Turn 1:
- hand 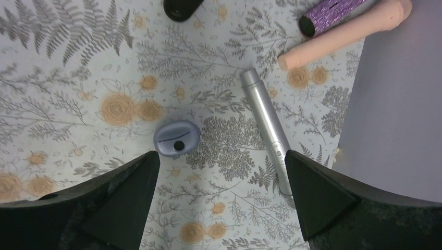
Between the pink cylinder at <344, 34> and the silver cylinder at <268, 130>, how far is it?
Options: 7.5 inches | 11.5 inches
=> 7.5 inches
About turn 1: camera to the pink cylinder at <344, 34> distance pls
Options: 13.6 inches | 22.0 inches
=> 13.6 inches
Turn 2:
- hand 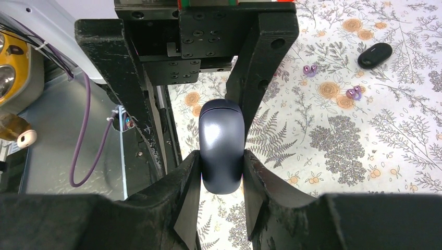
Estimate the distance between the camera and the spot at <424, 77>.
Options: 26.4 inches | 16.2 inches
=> 16.2 inches
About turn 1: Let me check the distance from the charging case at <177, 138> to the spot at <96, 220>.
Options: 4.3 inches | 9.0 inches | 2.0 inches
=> 9.0 inches
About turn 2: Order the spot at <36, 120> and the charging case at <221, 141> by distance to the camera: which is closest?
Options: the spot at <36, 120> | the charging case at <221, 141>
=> the charging case at <221, 141>
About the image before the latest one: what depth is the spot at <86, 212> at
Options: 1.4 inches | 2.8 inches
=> 2.8 inches
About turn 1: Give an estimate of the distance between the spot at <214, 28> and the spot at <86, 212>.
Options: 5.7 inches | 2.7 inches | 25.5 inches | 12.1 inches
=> 12.1 inches
